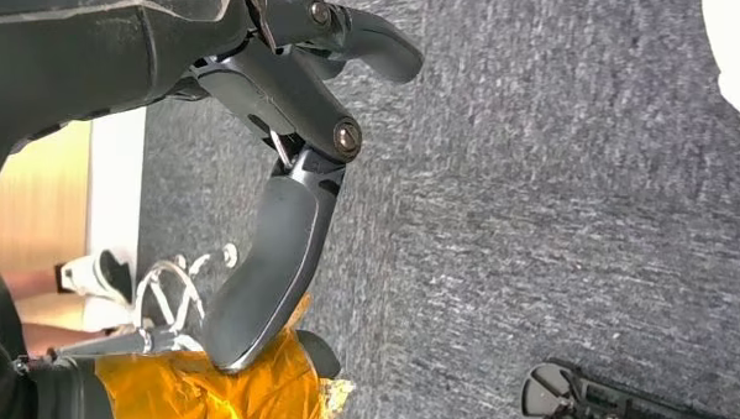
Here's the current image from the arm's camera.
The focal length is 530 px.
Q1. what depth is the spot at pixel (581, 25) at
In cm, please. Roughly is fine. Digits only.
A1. 59

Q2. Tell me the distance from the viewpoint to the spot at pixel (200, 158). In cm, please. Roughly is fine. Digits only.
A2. 110

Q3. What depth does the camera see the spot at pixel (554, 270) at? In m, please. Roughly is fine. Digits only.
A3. 0.61

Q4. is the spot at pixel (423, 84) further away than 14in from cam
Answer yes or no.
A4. Yes

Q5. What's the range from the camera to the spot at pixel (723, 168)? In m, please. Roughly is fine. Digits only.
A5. 0.51

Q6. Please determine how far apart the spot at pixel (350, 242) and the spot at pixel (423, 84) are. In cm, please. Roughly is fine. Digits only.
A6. 26

